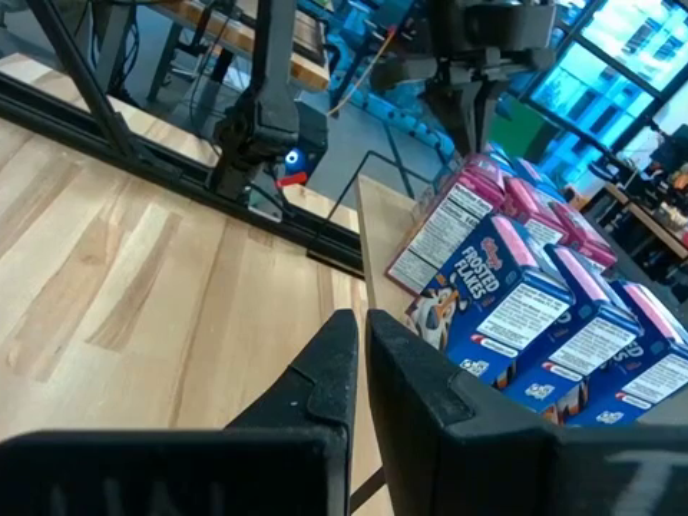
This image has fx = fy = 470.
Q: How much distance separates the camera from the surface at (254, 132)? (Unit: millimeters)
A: 567 mm.
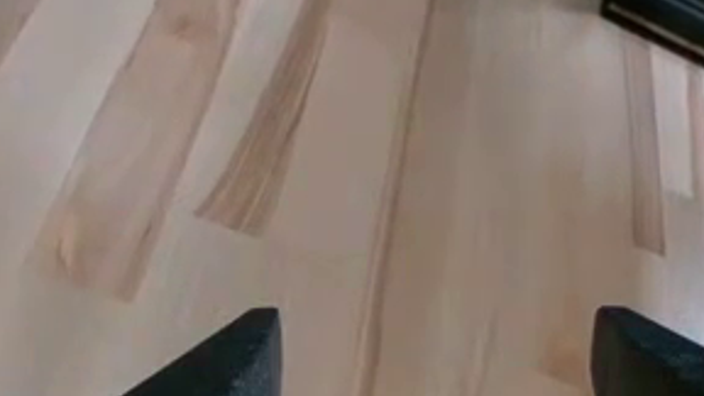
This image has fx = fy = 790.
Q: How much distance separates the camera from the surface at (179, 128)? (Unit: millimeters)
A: 363 mm.
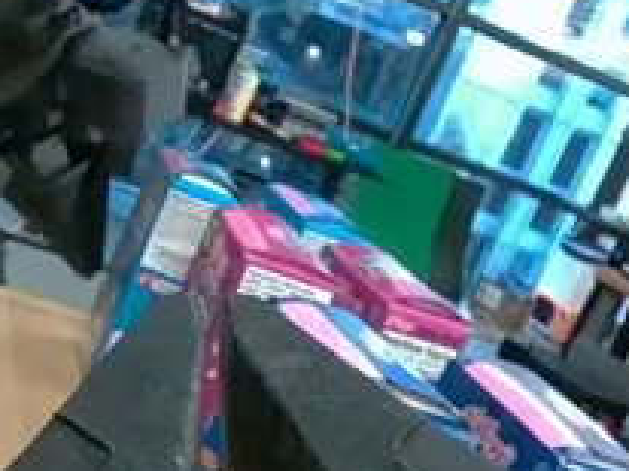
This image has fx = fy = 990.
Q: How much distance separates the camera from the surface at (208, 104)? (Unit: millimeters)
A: 3973 mm.
